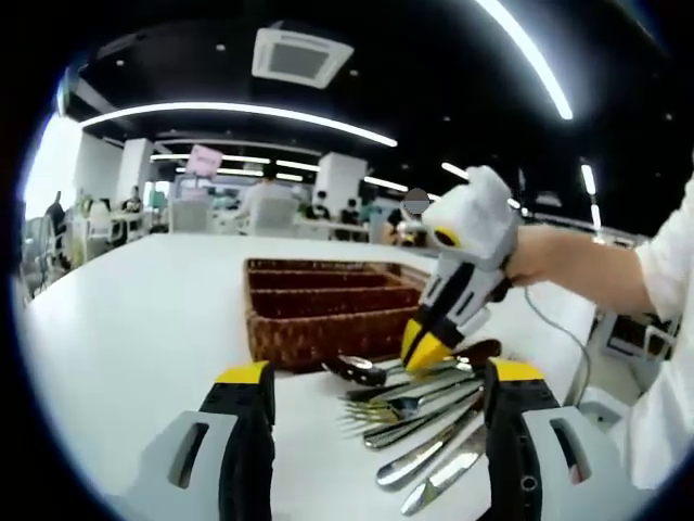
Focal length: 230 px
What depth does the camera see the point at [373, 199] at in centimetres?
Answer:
431.3cm
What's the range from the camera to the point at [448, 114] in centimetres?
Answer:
249.3cm
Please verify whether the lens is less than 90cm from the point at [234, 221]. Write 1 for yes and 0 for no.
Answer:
0
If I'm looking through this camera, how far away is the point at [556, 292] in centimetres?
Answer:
73.8cm
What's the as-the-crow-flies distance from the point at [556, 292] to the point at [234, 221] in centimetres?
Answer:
240.4cm
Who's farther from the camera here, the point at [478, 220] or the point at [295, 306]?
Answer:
The point at [295, 306]
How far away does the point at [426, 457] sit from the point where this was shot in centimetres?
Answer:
11.1cm
